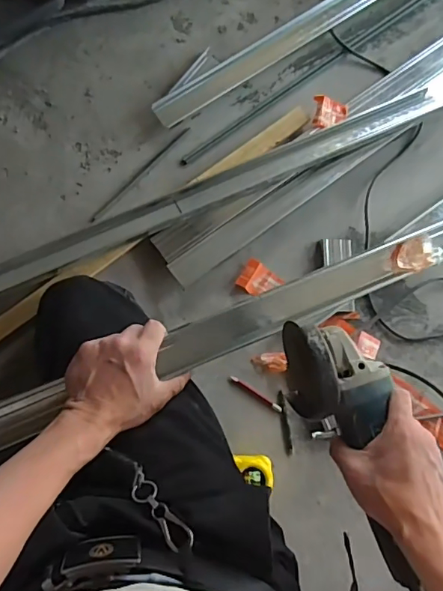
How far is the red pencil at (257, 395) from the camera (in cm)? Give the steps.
Opposite edges: (228, 377), (281, 411)
True size parallel to the image plane ≈ 10.0 cm
Apparent size = √((281 − 228)² + (411 − 377)²) = 63 px
Focal length ≈ 490 px
Distance from the camera = focal length × true size ÷ apparent size = 490 × 10.0 ÷ 63 = 77.8 cm
